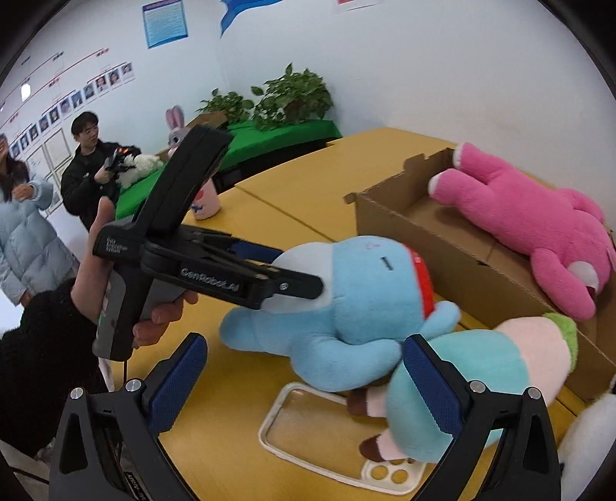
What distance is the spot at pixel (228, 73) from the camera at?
~60.0 inches

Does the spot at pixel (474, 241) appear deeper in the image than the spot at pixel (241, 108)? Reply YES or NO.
NO

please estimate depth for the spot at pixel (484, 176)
~11.7 inches

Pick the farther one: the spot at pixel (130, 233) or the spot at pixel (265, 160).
the spot at pixel (265, 160)

